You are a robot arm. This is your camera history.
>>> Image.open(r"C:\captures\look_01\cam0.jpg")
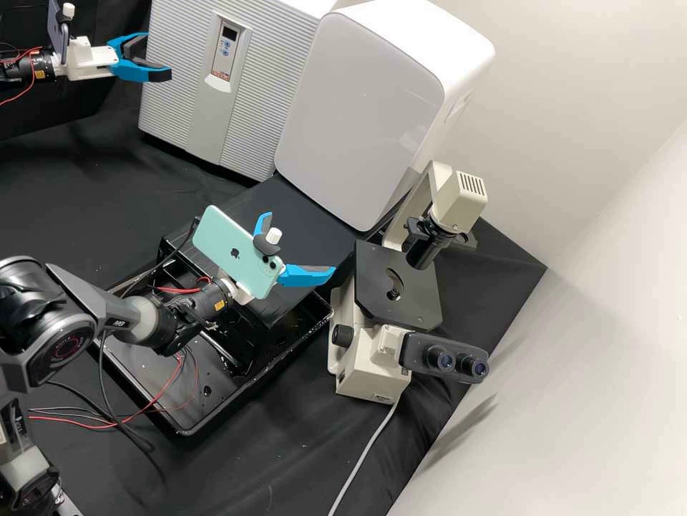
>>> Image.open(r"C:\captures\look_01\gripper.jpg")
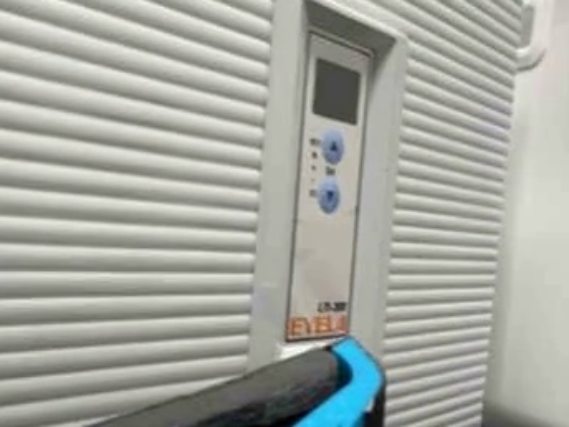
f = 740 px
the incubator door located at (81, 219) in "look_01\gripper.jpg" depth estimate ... 8.4 inches
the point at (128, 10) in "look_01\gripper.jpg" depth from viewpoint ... 8.8 inches
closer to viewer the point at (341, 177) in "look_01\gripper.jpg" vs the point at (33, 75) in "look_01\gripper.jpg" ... the point at (33, 75) in "look_01\gripper.jpg"
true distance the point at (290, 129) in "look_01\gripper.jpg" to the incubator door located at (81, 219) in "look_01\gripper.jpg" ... 3.7 inches
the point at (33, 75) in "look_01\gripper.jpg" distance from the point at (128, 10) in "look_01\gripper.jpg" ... 1.5 inches
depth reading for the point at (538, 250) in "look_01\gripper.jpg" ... 19.0 inches
